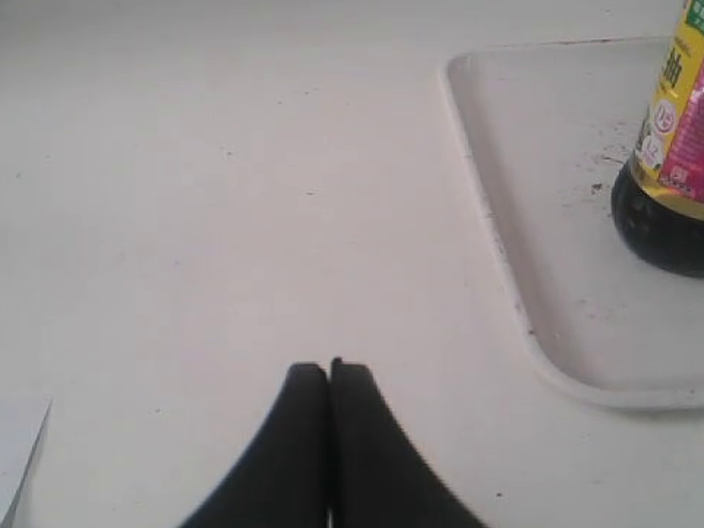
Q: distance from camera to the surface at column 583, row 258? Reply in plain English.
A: Maybe 33.5 cm.
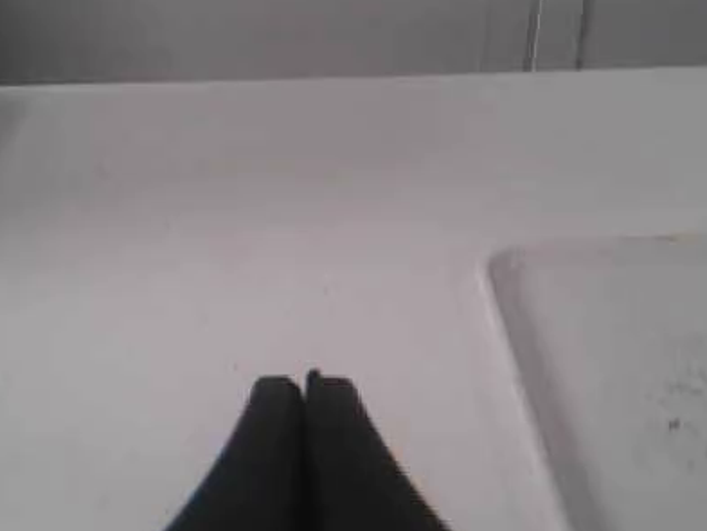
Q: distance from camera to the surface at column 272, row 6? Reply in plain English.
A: Maybe 106.8 cm.
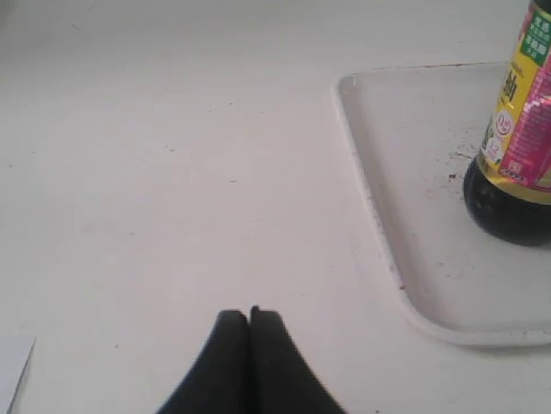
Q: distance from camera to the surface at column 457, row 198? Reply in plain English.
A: Maybe 35.8 cm.
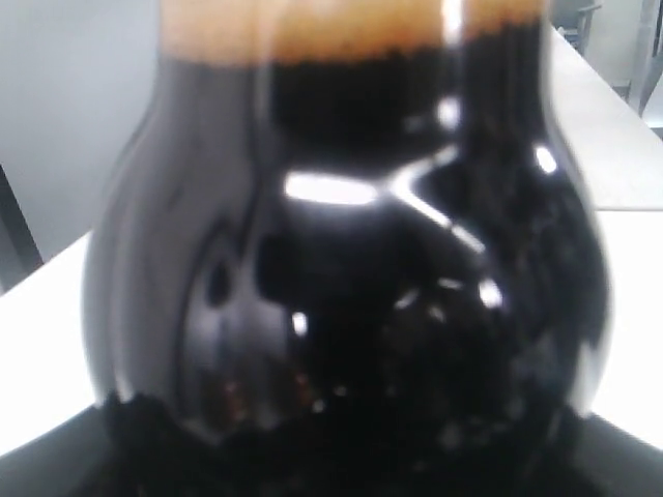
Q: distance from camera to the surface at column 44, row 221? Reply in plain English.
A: Maybe 93.5 cm.
